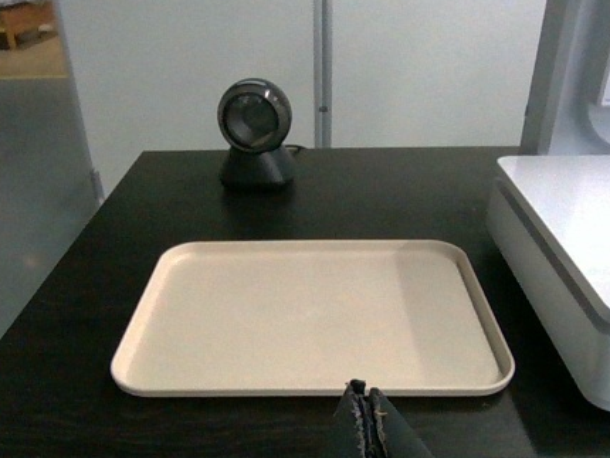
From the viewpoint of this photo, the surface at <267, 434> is 38.1 centimeters away.
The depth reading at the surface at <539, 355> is 43.8 centimeters.
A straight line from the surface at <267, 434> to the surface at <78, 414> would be 14.0 centimeters long.
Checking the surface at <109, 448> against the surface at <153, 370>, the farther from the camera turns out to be the surface at <153, 370>.
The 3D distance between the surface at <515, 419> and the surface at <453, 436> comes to 4.7 centimeters.
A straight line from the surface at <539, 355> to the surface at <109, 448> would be 32.5 centimeters long.
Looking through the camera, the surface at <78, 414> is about 40.3 centimeters away.
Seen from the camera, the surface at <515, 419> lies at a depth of 38.1 centimeters.
